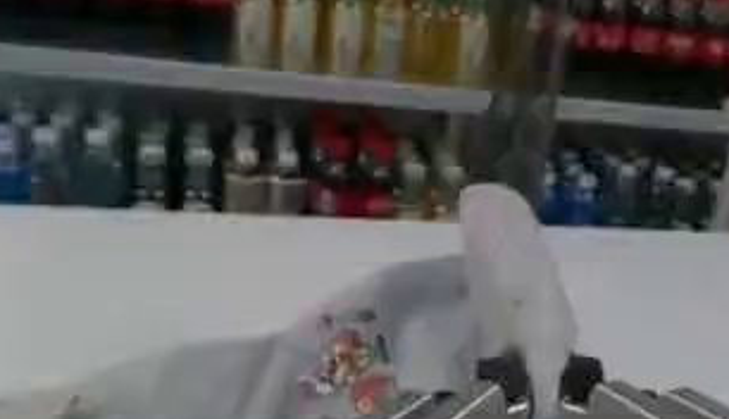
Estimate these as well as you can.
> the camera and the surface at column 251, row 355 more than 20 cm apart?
Yes
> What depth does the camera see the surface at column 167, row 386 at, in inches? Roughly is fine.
14 in
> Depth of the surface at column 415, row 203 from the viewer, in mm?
1419 mm
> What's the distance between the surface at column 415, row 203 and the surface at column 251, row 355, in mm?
1065 mm
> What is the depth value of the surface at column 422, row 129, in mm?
1583 mm
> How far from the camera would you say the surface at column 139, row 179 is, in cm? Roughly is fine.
135 cm
